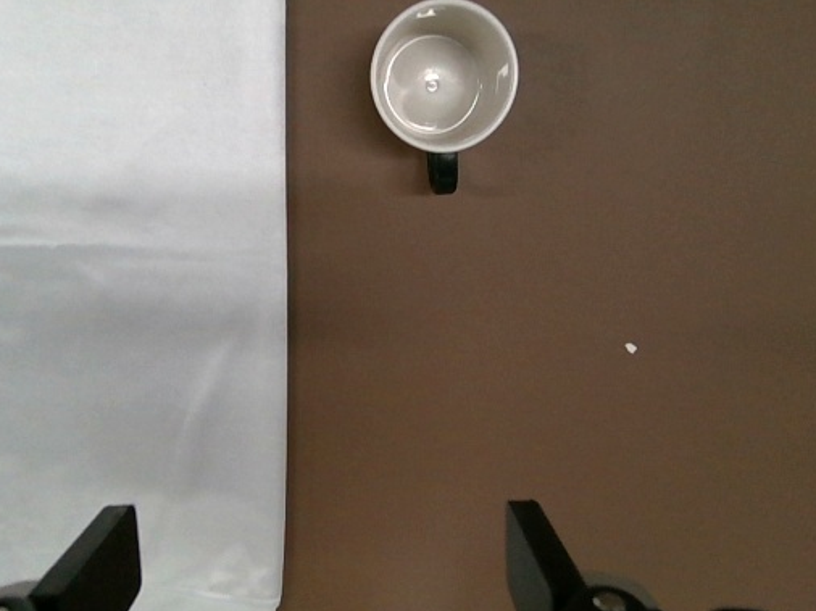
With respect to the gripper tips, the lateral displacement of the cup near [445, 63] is 7.5 centimeters to the right.
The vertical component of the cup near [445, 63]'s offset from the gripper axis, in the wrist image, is 19.1 centimeters up.
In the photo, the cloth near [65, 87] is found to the left of the gripper.
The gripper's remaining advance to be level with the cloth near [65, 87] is 34.7 centimeters.
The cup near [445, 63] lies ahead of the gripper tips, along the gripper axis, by 33.4 centimeters.
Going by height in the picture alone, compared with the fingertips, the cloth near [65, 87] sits higher.
